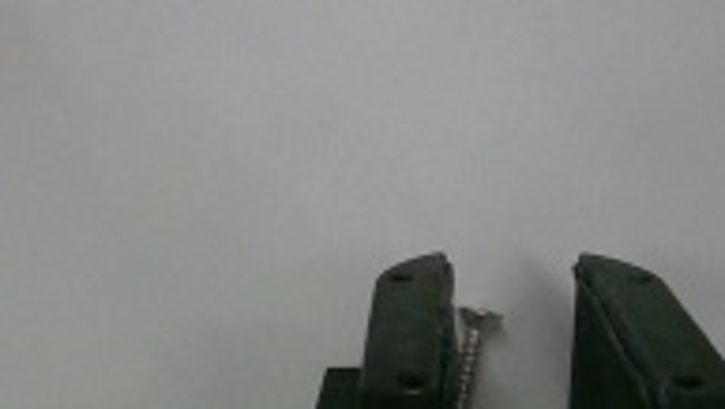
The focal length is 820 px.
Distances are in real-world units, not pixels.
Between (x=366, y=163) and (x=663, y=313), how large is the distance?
0.203ft

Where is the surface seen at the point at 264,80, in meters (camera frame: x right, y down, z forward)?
(-0.016, -0.020, 0.140)

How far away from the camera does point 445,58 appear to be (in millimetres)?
135

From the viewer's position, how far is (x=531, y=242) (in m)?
0.121

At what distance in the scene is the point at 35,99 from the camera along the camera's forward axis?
0.149 metres

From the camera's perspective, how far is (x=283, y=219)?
5.16 inches

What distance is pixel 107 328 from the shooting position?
0.430 feet

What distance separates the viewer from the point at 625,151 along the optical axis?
0.123 m

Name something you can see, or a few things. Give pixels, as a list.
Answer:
- screw (467, 373)

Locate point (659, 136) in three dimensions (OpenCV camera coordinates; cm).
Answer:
(4.6, -1.0, 12.3)

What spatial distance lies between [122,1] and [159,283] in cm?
5.3

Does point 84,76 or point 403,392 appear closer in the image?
point 403,392

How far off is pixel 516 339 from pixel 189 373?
50 millimetres

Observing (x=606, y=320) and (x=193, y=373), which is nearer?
(x=606, y=320)

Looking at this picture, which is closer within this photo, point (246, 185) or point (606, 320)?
point (606, 320)

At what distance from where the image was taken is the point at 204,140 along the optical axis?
13.9 cm

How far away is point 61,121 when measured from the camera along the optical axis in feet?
0.479
